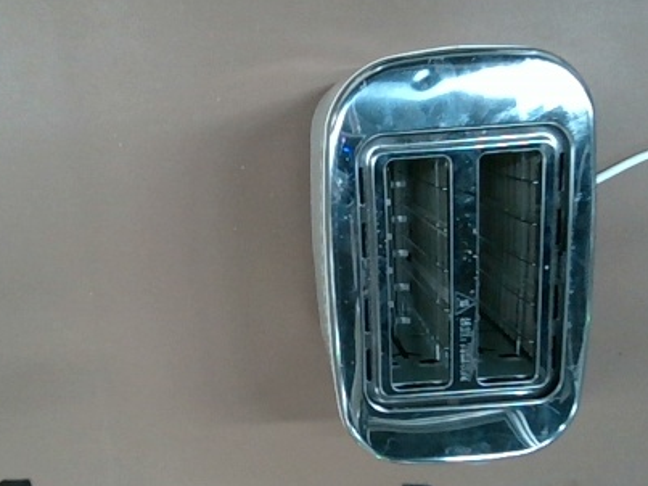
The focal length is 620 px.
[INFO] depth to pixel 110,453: 0.567 metres
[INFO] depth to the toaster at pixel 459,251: 0.367 metres
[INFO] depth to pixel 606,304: 0.574 metres
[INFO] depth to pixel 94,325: 0.542 metres
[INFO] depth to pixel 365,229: 0.362 metres
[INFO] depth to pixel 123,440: 0.565 metres
